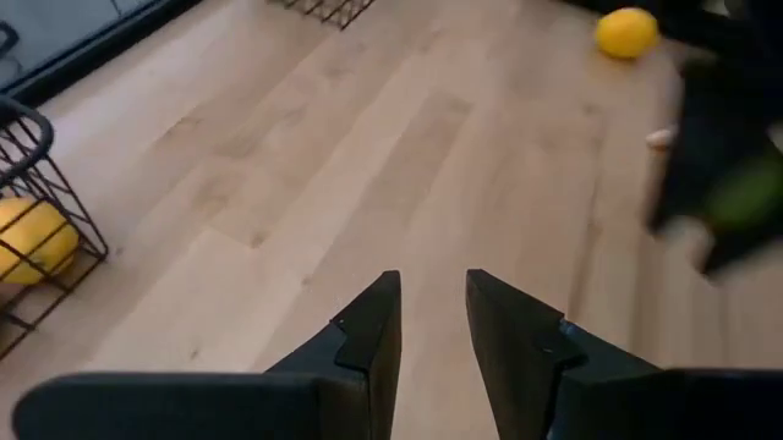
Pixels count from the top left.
<question>image from the wrist: is it up or down to get on the basket @ (28, 307)</question>
<answer>down</answer>
<question>How far forward along the gripper's pointing direction does the basket @ (28, 307) sit relative to the gripper's fingertips?</question>
<answer>0.130 m</answer>
<question>In which lateral direction, left or right, does the basket @ (28, 307) sit relative to the gripper?</question>
<answer>left</answer>
